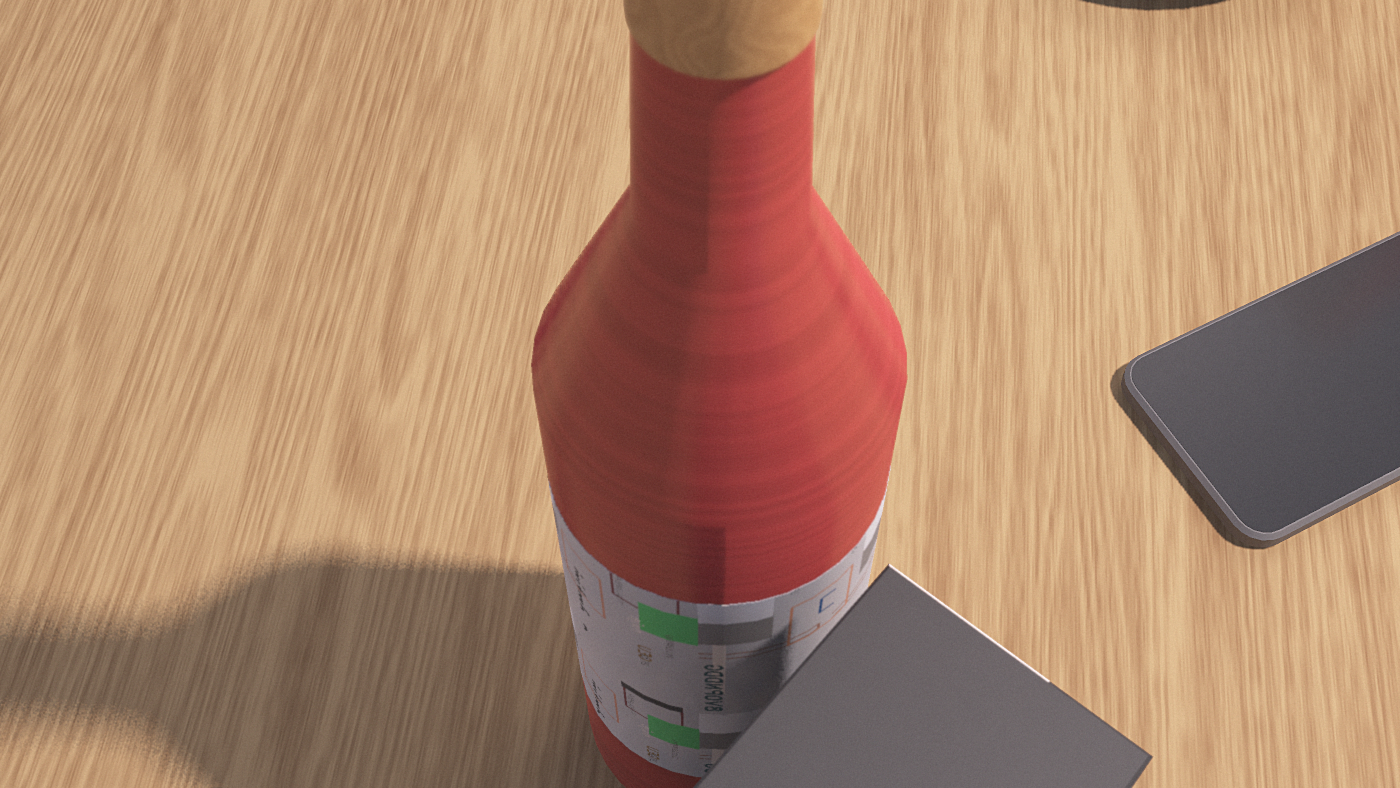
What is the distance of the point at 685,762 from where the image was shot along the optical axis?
1.404ft

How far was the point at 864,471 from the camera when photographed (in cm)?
31.9

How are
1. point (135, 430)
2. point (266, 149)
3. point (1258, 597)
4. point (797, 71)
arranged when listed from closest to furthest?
point (797, 71)
point (1258, 597)
point (135, 430)
point (266, 149)

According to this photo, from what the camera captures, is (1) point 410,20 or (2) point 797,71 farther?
(1) point 410,20

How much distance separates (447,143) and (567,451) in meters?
0.311

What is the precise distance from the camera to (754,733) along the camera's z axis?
31.3 centimetres

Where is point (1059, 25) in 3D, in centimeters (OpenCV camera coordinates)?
(13.9, -14.2, 63.3)

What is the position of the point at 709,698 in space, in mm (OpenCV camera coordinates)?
(2, 72, 387)

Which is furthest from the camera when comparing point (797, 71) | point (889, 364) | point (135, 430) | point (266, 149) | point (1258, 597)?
point (266, 149)

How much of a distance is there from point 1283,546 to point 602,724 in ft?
0.737

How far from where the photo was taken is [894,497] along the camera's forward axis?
525 millimetres

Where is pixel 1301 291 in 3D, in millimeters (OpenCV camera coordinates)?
(204, -35, 557)

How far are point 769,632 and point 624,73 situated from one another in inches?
12.52

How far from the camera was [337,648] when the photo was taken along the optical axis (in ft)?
1.635

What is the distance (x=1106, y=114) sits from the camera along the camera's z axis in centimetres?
60.9

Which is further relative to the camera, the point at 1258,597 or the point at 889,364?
the point at 1258,597

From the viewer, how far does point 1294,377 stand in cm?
53.8

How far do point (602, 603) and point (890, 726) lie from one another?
8.0 cm

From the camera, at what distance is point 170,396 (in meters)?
0.546

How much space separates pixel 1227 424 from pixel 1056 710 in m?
0.242

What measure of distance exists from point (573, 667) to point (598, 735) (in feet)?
0.110

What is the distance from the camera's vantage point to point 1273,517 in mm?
511
